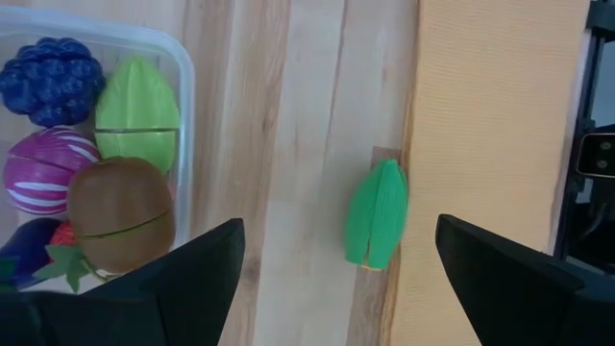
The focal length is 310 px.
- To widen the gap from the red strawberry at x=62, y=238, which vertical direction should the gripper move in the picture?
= up
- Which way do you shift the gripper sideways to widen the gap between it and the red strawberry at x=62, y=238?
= right
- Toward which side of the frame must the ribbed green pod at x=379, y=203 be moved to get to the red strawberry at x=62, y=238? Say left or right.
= left
